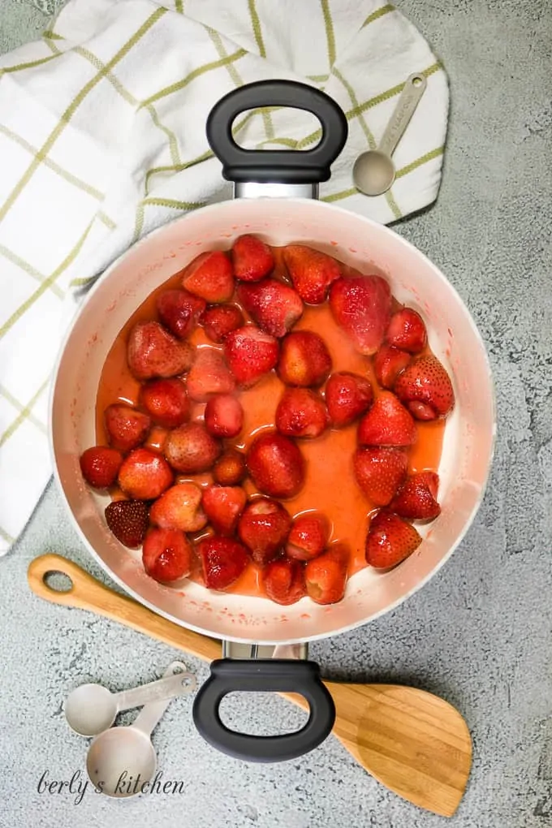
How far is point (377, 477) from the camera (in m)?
0.73
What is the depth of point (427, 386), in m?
0.74
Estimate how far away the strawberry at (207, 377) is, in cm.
73.7
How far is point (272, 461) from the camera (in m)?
0.73
